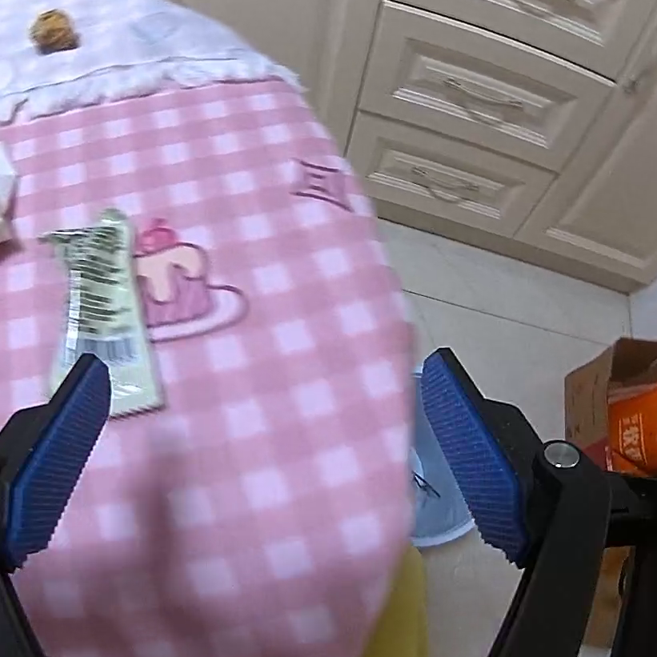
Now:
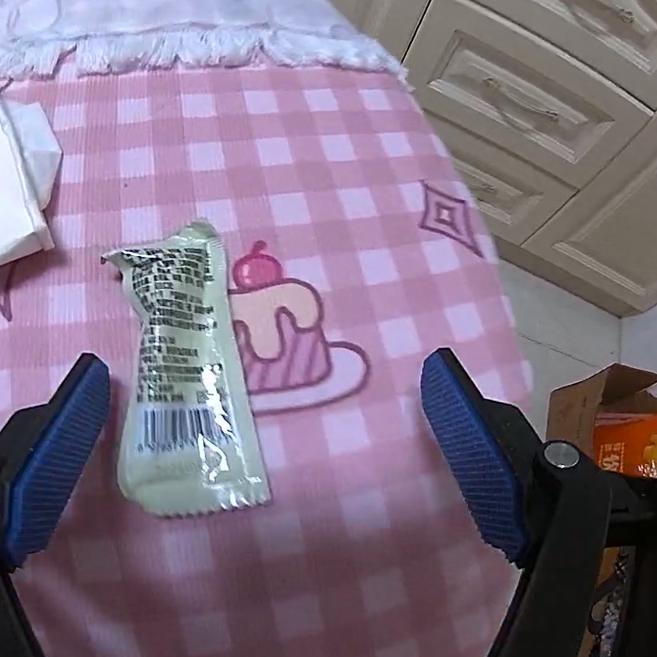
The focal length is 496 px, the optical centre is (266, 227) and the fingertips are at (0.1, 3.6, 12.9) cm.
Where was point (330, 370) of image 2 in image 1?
[212, 306]
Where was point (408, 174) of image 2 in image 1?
[285, 155]
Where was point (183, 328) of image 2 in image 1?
[97, 281]
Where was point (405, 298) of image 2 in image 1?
[278, 249]
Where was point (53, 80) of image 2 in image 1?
[11, 124]
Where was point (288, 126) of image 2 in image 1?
[187, 133]
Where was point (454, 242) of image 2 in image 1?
[323, 202]
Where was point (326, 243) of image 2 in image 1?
[213, 214]
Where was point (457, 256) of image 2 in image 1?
[326, 212]
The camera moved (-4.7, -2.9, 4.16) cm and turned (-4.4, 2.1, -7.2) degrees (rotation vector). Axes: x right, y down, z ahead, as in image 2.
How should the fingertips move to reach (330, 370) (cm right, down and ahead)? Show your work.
Same point in image 1: (212, 306)
Lens distortion: small
With the camera's turn undone = (212, 306) rotated by (4.4, -2.1, 7.2) degrees = (187, 259)
Parallax in x = 187 - 330 = -143 px
Pixels from centre = 187 - 266 = -79 px
Depth = (focal length * move right - pixels from centre * move ahead) / parallax = (496 * (-4.7) - (-79) * 4.16) / (-143) = (-2331.2 - (-328.64)) / (-143) = -2002.56 / (-143) = 14.0 cm
Right of the camera: about 1.9 cm
Down from the camera: about 4.2 cm
Offset = (right, down, depth) - fingertips = (1.9, 4.2, 14.0) - (0.1, 3.6, 12.9) = (1.8, 0.6, 1.1) cm
Between the fingers? maybe
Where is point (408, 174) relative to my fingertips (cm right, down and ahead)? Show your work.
Same point in image 1: (285, 155)
Lens distortion: small
With the camera's turn undone = (285, 155) rotated by (4.4, -2.1, 7.2) degrees = (278, 118)
Parallax in x = 278 - 408 = -130 px
Pixels from centre = 278 - 266 = 12 px
Depth = (focal length * move right - pixels from centre * move ahead) / parallax = (496 * (-4.7) - 12 * 4.16) / (-130) = (-2331.2 - 49.92) / (-130) = -2381.12 / (-130) = 18.3 cm
Right of the camera: about 5.4 cm
Down from the camera: about -2.0 cm
Offset = (right, down, depth) - fingertips = (5.4, -2.0, 18.3) - (0.1, 3.6, 12.9) = (5.3, -5.6, 5.4) cm
Between the fingers? no
